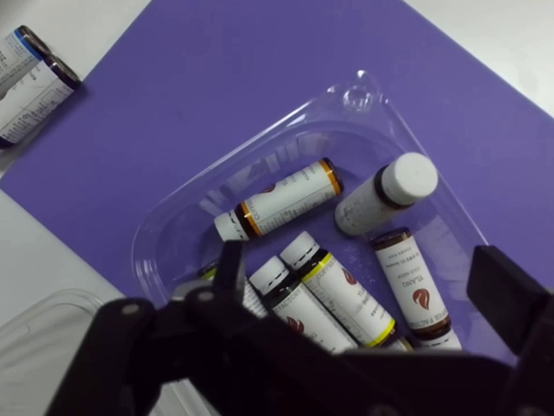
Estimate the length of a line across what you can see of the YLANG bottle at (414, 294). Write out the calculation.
True size: about 2.4 cm
Opposite edges: (397, 303), (435, 285)
Apparent size = sqrt((435 - 397)^2 + (303 - 285)^2) = 42 px
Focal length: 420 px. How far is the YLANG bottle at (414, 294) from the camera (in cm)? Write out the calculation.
Distance = focal length * true size / apparent size = 420 * 2.4 / 42 = 24.0 cm
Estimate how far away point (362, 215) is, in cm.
22.1
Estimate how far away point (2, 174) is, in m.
0.275
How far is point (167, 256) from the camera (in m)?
0.269
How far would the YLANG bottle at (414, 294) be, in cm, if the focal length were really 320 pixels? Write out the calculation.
Distance = focal length * true size / apparent size = 320 * 2.4 / 42 = 18.3 cm
